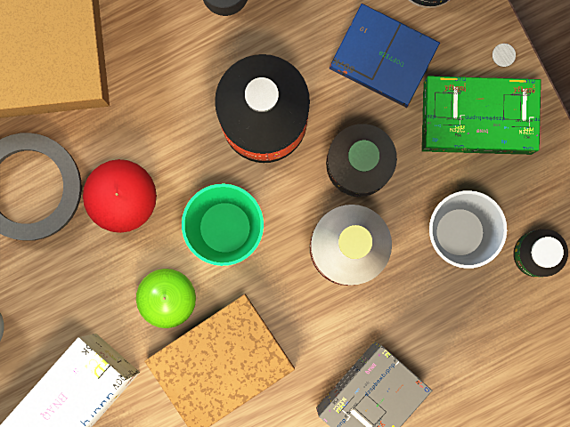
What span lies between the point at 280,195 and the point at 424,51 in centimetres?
20.8

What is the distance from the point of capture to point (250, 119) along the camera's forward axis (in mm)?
2098

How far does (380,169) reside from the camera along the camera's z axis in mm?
2253

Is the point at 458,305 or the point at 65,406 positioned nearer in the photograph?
the point at 65,406

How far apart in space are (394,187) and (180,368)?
291 millimetres

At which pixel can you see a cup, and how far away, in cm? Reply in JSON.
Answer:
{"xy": [222, 224], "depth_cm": 236.3}

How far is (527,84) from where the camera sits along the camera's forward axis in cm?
229.8

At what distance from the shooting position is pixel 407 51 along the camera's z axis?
234.5 cm

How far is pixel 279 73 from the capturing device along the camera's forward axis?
2.110m

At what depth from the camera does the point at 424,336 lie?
236.4cm

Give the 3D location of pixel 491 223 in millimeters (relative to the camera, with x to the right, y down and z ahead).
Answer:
(207, 10, 2316)

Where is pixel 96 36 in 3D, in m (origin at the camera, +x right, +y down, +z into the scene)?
(-0.186, -0.175, 2.286)

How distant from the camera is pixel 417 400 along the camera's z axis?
7.171 ft

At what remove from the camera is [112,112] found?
2371 mm

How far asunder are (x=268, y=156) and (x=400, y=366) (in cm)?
24.7

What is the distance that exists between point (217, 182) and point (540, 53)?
3.038 feet
